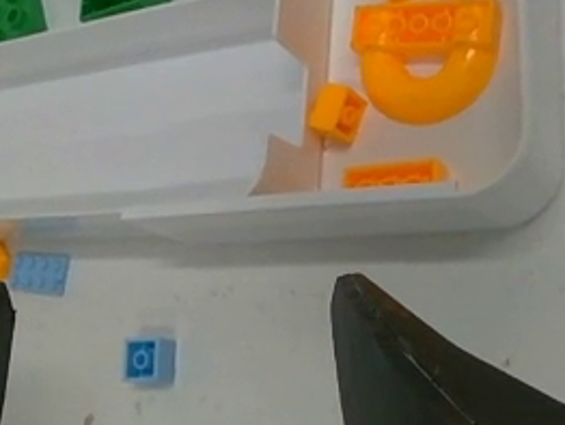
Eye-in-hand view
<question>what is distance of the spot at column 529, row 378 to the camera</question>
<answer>Roughly 9.9in from the viewpoint.</answer>
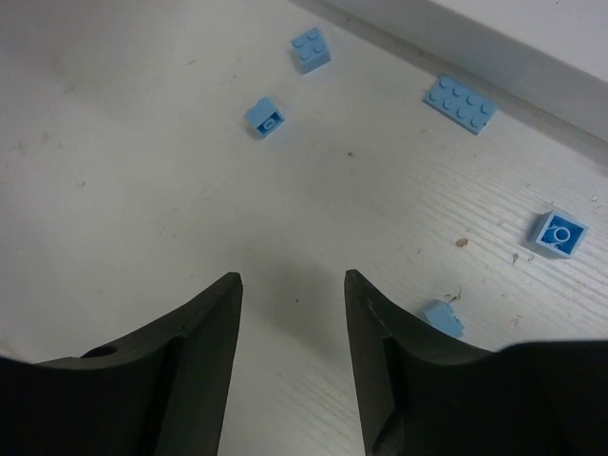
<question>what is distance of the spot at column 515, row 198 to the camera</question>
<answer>Roughly 6.9in from the viewpoint.</answer>
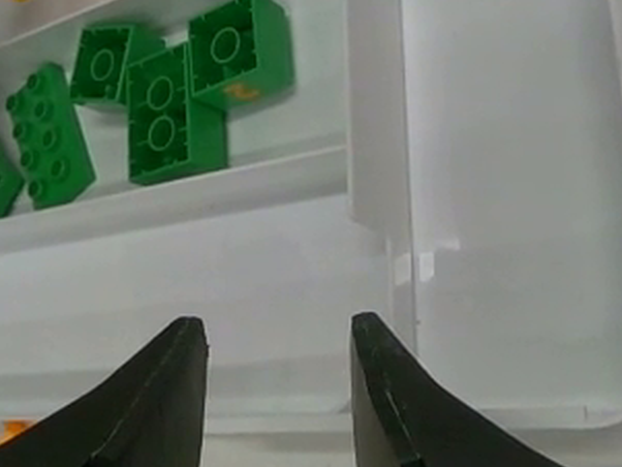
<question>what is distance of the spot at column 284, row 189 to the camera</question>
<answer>Roughly 11.0in from the viewpoint.</answer>
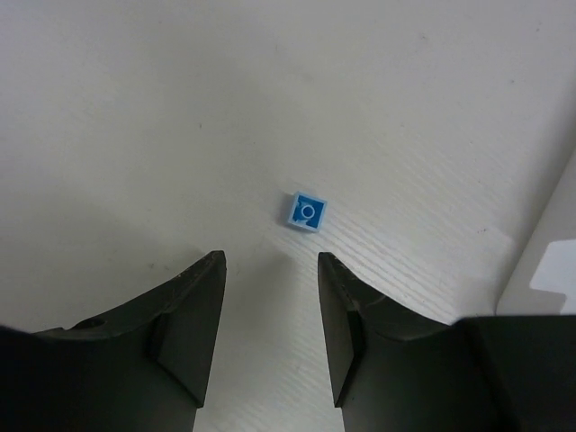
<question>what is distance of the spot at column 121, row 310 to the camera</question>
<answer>Roughly 3.3in from the viewpoint.</answer>
